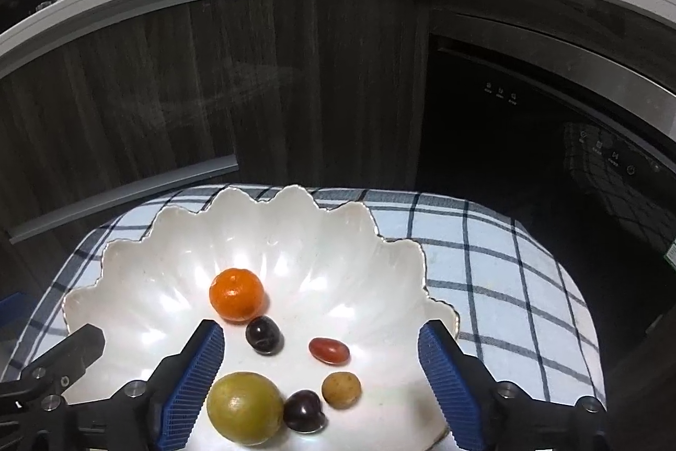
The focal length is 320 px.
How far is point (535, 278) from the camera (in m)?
0.267
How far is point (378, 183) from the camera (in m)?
0.772
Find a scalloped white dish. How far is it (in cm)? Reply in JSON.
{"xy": [327, 241], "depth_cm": 27.2}
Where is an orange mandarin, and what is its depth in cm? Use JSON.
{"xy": [237, 295], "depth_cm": 24.0}
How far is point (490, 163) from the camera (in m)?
0.498
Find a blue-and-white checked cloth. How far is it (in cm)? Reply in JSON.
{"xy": [500, 262], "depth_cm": 28.7}
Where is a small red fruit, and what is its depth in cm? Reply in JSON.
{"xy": [328, 350], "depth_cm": 21.8}
